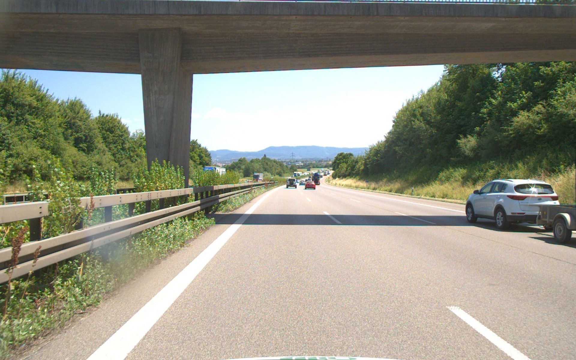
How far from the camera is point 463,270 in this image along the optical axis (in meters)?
8.57

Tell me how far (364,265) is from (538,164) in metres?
32.1

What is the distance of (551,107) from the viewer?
39950 millimetres

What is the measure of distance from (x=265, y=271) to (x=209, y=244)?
357 centimetres

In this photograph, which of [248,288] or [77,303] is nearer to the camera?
[77,303]

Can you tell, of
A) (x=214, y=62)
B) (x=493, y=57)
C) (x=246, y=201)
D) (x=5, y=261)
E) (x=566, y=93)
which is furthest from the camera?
(x=566, y=93)

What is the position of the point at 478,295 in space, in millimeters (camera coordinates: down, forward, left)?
(1545, 6658, -2559)

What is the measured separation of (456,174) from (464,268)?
4459 cm

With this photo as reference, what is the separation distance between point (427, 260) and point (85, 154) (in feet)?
208

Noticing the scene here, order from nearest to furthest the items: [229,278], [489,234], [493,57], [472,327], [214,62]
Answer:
1. [472,327]
2. [229,278]
3. [489,234]
4. [214,62]
5. [493,57]

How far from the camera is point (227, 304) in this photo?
6.01 meters

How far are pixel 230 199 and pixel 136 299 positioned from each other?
18.6 meters

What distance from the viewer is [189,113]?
64.5ft

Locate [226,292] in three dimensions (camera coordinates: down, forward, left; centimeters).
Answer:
(151, 666, 92)

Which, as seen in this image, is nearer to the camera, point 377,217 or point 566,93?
point 377,217

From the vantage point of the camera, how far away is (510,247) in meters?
11.6

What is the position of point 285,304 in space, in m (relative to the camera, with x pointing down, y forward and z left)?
(1.53, 6.13, 0.09)

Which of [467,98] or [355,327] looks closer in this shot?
[355,327]

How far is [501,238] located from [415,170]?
6194 cm

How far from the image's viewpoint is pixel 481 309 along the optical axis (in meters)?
5.92

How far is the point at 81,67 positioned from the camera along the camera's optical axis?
17981 millimetres

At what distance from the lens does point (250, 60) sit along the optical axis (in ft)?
59.2

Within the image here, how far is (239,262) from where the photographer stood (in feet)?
29.7
